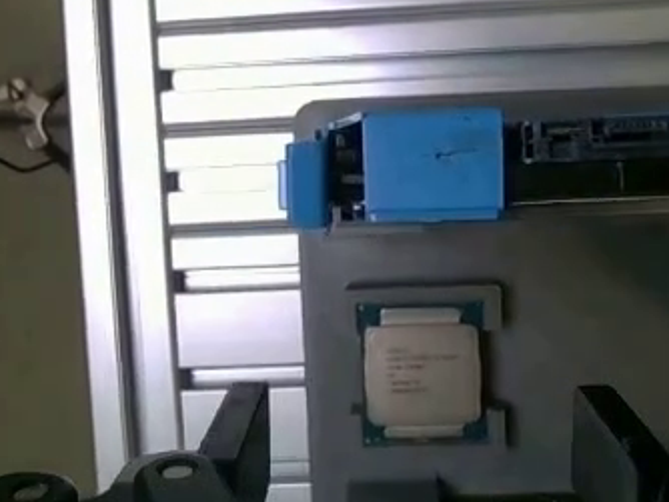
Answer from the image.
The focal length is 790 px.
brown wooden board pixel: No brown wooden board in this image
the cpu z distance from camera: 11.6 in
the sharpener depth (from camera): Sharpener not found
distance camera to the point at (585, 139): 5.8 in
